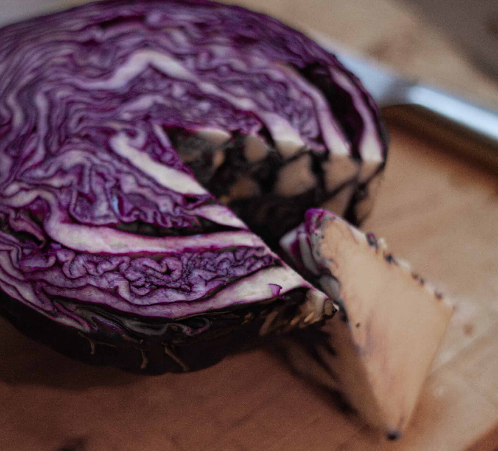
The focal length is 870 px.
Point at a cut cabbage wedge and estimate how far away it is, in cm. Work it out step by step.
Pixel: (372, 318)
Opposite edges: (326, 211), (412, 412)
Span in pixels = √((412 − 326)² + (412 − 211)²) = 219 px
True span ≈ 7.6 cm
Distance from the camera = focal length × true span ÷ span in pixels = 870 × 7.6 ÷ 219 = 30.2 cm
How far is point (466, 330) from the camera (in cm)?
33.7
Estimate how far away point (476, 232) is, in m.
0.375
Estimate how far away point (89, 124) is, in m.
0.319
